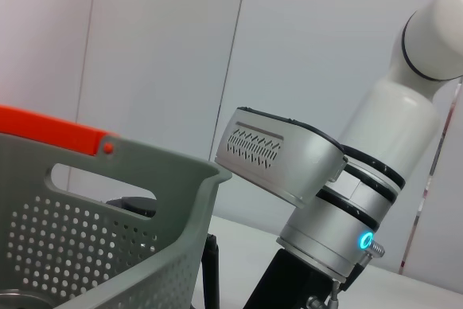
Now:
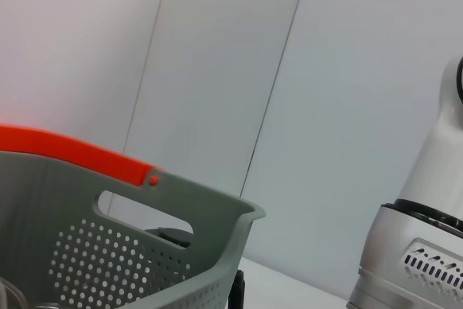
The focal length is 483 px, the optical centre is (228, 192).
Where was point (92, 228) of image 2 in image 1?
[48, 205]
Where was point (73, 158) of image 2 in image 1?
[18, 131]
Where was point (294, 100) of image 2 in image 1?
[258, 49]
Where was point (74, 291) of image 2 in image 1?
[37, 273]
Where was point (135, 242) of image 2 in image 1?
[96, 216]
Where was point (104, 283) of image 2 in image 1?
[68, 262]
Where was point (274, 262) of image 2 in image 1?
[250, 219]
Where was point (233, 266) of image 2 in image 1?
[200, 235]
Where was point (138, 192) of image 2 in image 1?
[93, 162]
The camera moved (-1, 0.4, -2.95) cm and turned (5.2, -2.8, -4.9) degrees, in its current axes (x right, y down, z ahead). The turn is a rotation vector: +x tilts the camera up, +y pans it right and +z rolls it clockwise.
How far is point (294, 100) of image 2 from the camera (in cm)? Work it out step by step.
Match in image 1: (258, 49)
Lens distortion: small
With the camera's turn undone = (258, 49) rotated by (-5.2, 2.8, 4.9) degrees = (291, 99)
Shift in x = 291 - 294 = -3 px, too small to triangulate
Depth: about 90.2 cm
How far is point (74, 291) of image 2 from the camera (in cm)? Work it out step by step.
Match in image 1: (37, 273)
Lens distortion: small
With the camera's turn undone = (37, 273) rotated by (-5.2, 2.8, 4.9) degrees = (53, 301)
Shift in x = 53 - 74 = -21 px
Pixels from centre = 53 - 228 = -175 px
Depth = (focal length * move right - pixels from centre * move ahead) / shift = (483 * (-1) - (-175) * (-2.95)) / (-21) = (-483 - 516.25) / (-21) = -999.25 / (-21) = 47.6 cm
